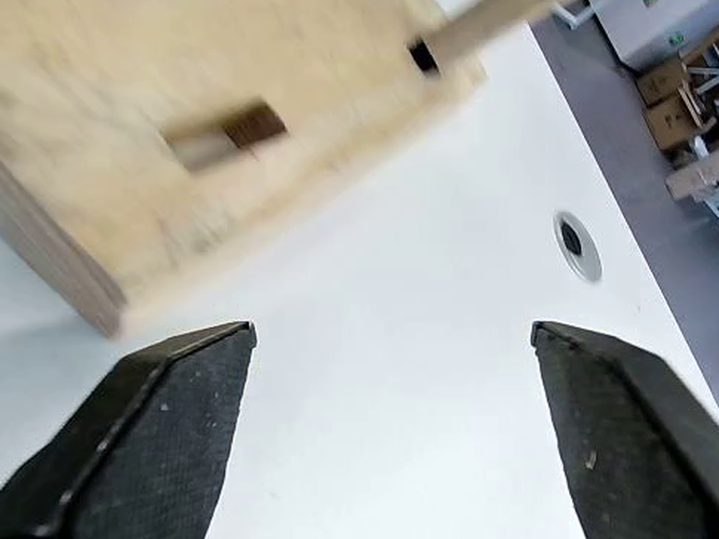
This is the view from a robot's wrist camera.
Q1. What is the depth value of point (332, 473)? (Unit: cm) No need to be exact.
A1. 13

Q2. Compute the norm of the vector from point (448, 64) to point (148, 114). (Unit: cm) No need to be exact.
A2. 15

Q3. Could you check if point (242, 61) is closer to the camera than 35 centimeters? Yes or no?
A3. yes

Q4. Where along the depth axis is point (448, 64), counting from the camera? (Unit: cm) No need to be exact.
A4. 22

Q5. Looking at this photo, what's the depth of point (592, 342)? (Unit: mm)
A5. 75

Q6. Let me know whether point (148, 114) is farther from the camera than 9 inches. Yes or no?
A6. no

